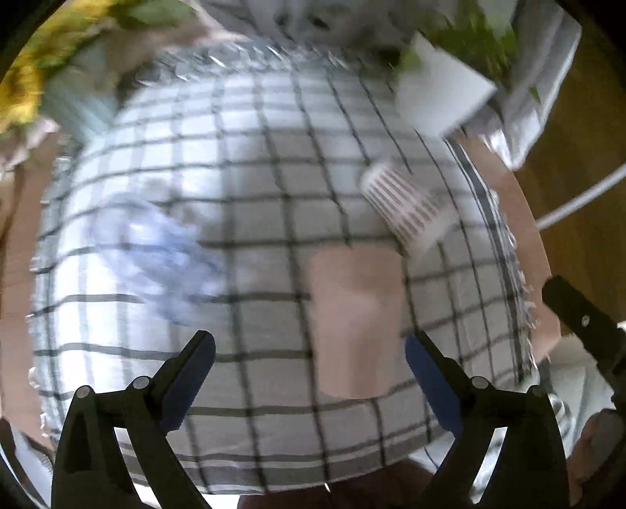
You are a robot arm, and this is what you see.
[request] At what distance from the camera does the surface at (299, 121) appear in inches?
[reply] 11.0 inches
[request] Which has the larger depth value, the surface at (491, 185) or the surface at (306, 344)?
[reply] the surface at (491, 185)
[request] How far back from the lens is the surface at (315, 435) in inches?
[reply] 7.2 inches
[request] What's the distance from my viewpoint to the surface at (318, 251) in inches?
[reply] 9.2 inches
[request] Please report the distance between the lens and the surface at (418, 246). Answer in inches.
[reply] 8.0 inches
